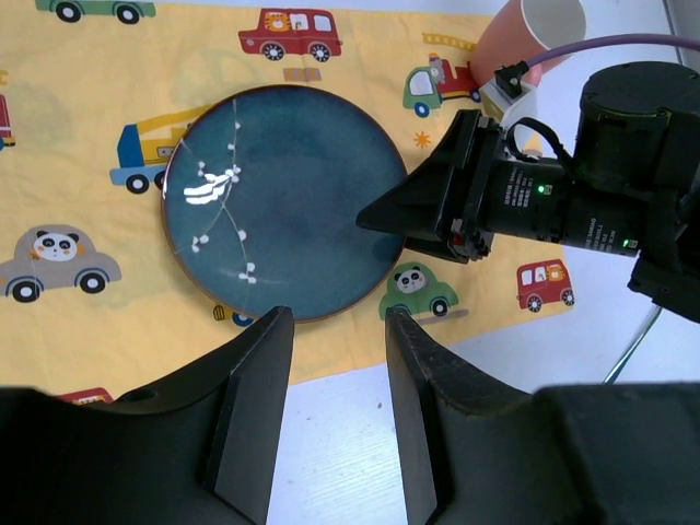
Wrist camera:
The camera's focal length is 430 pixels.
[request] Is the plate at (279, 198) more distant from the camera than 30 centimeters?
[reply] Yes.
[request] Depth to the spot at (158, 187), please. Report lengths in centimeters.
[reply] Its depth is about 36.8 centimeters.
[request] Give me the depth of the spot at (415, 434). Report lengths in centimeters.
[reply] It's about 8.4 centimeters away.
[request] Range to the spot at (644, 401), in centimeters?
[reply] The camera is 3.3 centimeters from the spot at (644, 401).
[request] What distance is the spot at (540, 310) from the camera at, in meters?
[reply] It's 0.487 meters away.
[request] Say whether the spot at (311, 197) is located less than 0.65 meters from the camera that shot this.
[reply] Yes.
